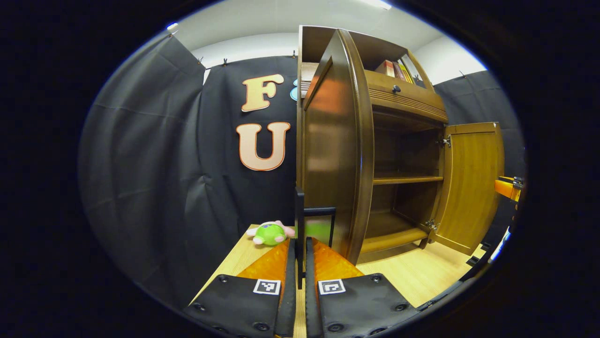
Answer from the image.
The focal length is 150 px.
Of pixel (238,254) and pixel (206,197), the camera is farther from pixel (206,197).
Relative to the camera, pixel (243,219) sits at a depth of 36 inches.
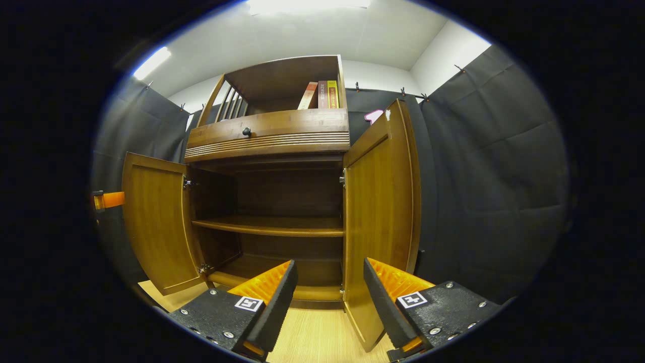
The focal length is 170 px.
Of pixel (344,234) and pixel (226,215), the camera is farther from pixel (226,215).
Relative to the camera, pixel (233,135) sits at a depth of 16 inches.
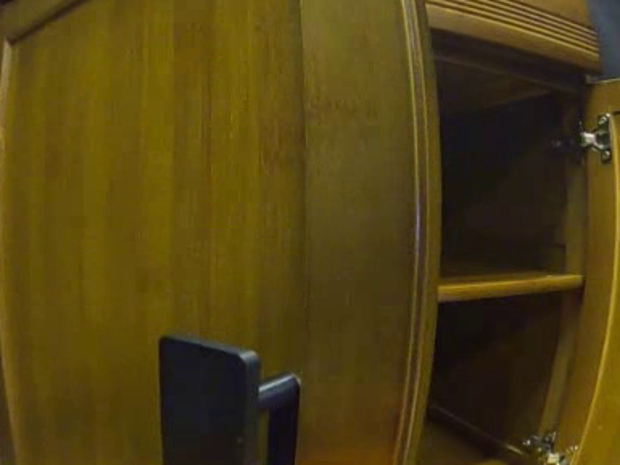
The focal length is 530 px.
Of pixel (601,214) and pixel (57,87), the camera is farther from pixel (601,214).
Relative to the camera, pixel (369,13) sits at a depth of 5 inches.
